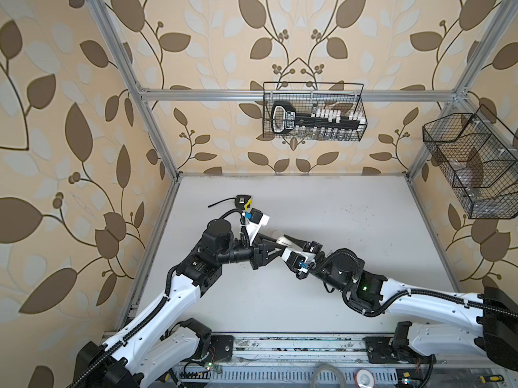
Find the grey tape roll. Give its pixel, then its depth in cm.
(320, 368), 68.8 cm
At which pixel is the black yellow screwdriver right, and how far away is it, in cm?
(492, 378), 69.6 cm
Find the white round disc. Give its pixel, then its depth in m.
(365, 379), 0.700 m
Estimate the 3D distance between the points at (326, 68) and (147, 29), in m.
0.60
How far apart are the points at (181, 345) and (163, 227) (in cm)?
58.1
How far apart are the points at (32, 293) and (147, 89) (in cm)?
72.4
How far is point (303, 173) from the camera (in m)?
1.26
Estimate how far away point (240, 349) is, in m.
0.76
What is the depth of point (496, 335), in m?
0.40
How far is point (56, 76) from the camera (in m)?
0.61
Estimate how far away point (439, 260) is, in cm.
94.2
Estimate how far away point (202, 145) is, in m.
1.14
